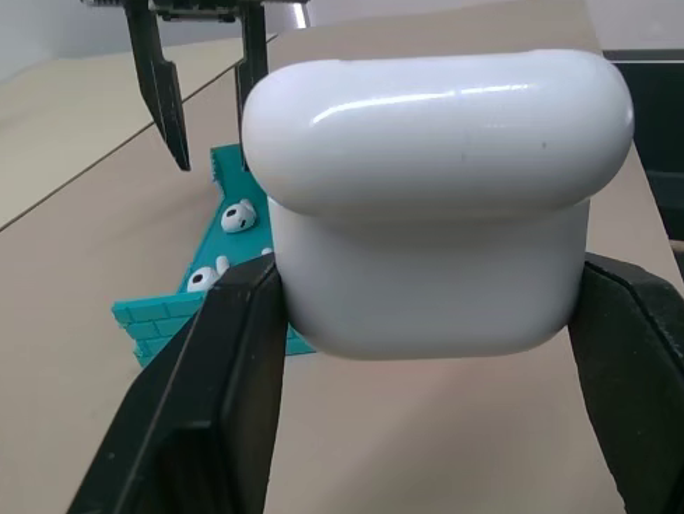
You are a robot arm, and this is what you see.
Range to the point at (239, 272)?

3.5 in.

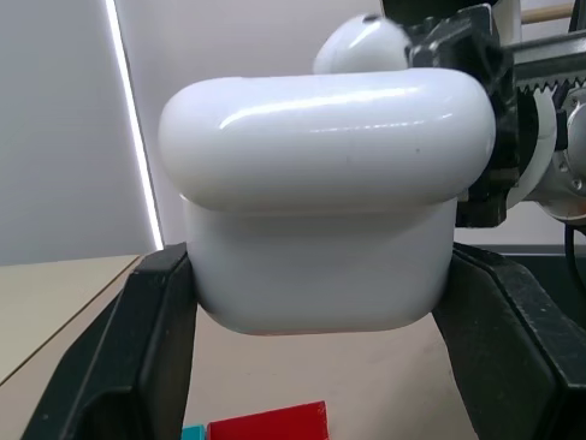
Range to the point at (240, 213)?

3.1 in.

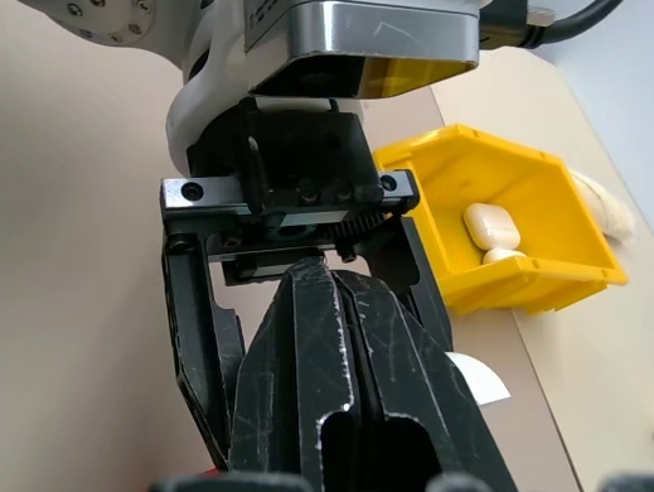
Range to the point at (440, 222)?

16.1 in.

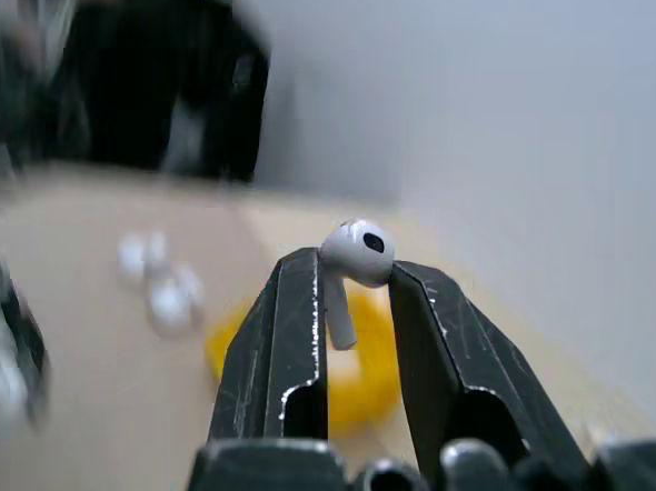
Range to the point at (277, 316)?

2.6 in.

